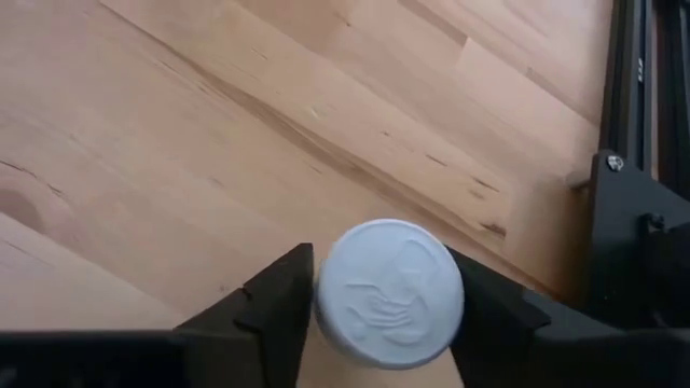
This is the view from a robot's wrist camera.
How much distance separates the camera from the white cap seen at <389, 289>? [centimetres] 7.7
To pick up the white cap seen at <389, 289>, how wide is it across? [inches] 1.3
